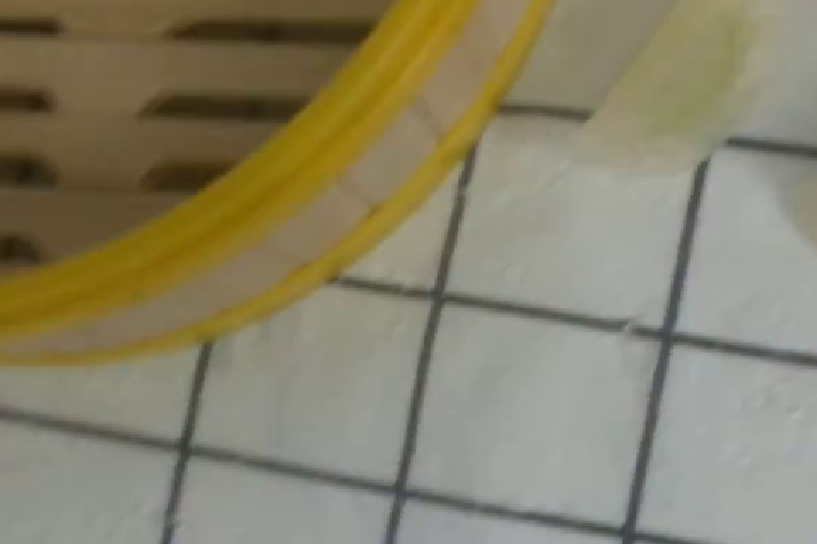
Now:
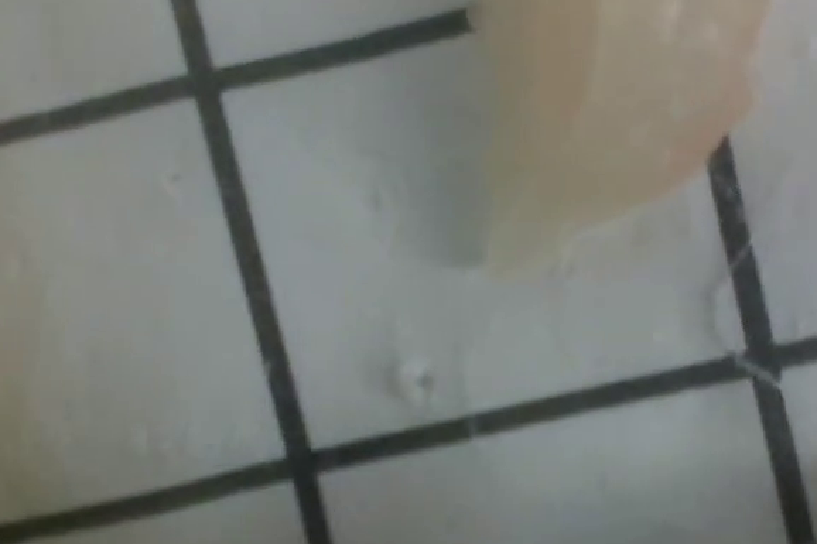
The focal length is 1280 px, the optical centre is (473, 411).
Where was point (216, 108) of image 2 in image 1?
out of view
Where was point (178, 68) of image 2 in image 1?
out of view
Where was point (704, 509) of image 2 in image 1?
out of view
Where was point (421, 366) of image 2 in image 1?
out of view
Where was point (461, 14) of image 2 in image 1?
out of view
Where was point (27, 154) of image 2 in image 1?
out of view
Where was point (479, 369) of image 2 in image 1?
out of view
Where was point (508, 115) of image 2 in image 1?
out of view
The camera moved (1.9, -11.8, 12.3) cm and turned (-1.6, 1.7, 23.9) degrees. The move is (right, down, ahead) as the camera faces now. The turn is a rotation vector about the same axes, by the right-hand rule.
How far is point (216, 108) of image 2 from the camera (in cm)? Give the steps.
Match in image 1: out of view, so can't triangulate
Estimated depth: about 13.6 cm
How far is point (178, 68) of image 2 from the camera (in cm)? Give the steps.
Match in image 1: out of view, so can't triangulate
Estimated depth: about 13.7 cm
